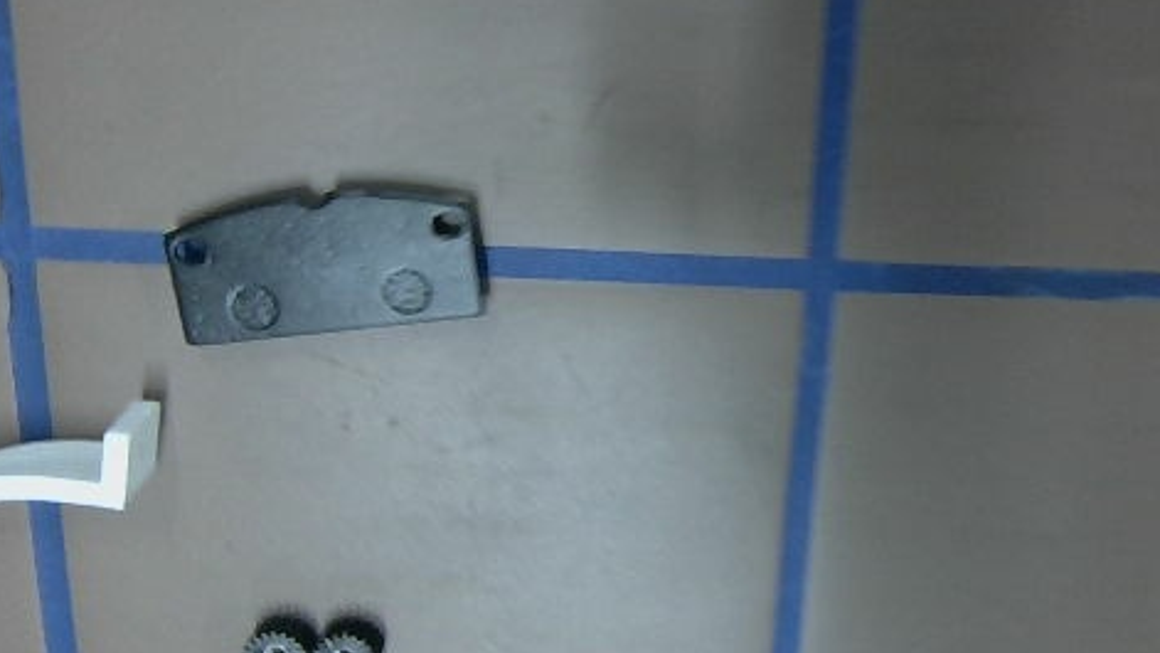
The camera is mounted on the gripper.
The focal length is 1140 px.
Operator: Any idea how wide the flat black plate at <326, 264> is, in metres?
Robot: About 0.047 metres.
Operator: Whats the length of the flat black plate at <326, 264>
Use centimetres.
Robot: About 10.0 centimetres, I think.
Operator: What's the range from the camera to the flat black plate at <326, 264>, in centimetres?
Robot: I'd estimate 37.7 centimetres.
